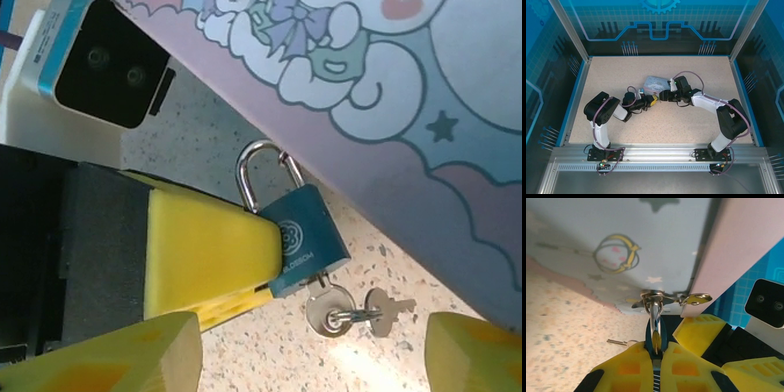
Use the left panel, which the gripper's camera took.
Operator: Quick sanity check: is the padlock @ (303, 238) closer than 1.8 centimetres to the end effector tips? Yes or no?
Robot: No
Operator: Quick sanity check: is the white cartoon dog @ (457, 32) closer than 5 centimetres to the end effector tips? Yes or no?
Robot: No
